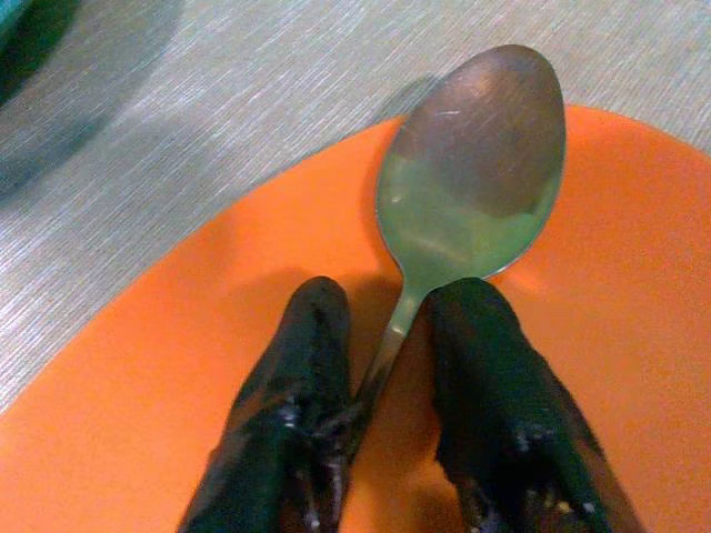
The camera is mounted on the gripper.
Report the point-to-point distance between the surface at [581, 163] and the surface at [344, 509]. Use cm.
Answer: 9.5 cm.
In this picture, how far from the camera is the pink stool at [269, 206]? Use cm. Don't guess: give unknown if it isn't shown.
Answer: unknown
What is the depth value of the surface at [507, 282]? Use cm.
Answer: 10.4 cm.
